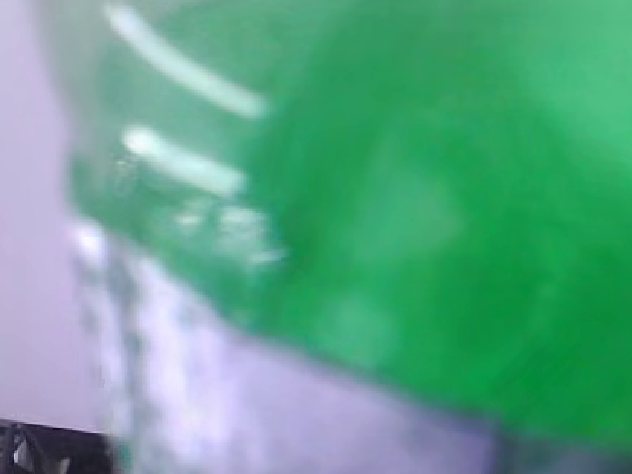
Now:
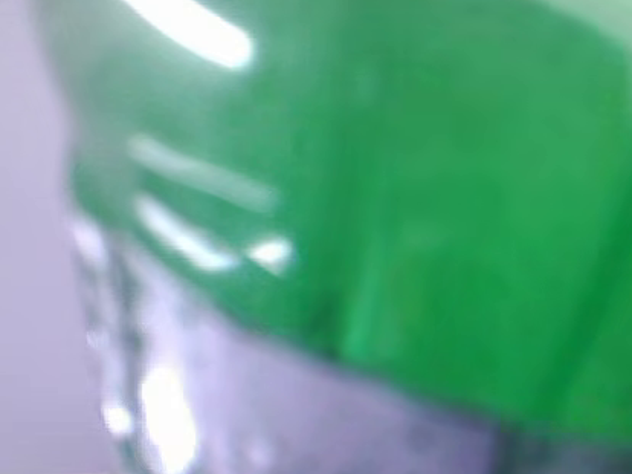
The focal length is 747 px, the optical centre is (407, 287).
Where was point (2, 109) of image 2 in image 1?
out of view
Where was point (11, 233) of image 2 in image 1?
out of view
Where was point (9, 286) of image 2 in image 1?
out of view
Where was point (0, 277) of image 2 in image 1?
out of view
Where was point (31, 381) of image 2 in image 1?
out of view
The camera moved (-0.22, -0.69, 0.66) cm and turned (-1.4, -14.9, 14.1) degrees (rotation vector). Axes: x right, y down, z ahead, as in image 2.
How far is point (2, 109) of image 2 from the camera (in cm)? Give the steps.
Match in image 1: out of view, so can't triangulate
Depth ≈ 39.5 cm
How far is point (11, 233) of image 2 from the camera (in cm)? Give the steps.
Match in image 1: out of view, so can't triangulate
Depth ≈ 44.1 cm
